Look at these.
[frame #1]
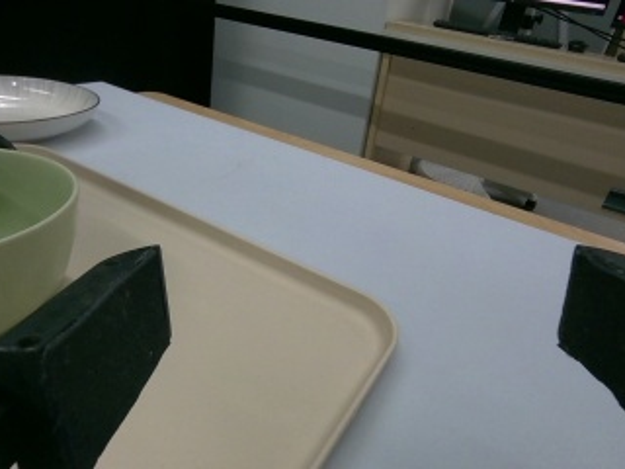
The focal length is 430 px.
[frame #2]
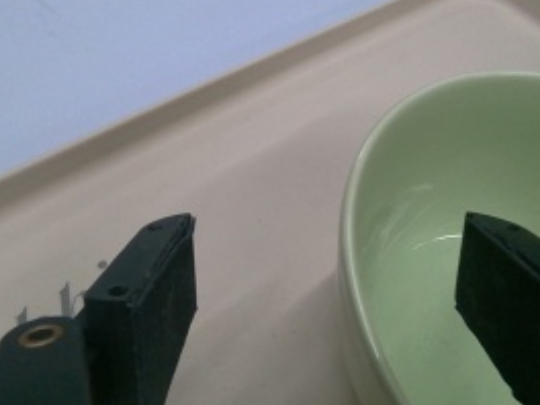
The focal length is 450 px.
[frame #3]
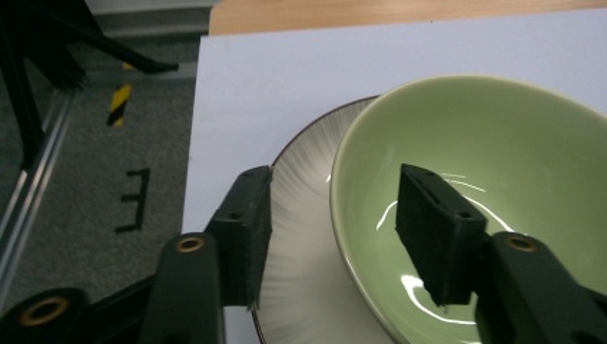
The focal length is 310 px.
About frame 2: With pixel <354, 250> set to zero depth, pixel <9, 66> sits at ten centimetres.
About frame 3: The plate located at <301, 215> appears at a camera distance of sixteen centimetres.
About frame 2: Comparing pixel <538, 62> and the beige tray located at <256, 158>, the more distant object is pixel <538, 62>.
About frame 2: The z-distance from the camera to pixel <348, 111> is twenty centimetres.
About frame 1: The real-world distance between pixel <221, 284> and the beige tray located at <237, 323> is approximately four centimetres.
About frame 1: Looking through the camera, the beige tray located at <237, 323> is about twenty-three centimetres away.
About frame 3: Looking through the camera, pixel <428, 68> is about twenty-four centimetres away.
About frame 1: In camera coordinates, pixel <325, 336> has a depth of twenty-three centimetres.
